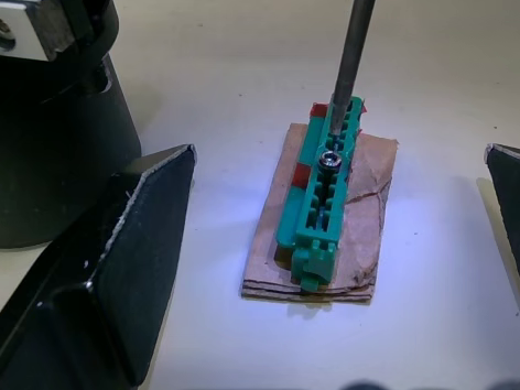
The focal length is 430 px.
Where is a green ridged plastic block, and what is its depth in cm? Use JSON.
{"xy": [310, 227], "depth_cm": 8.8}
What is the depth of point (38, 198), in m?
0.089
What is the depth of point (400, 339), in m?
0.085
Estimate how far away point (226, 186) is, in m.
0.112
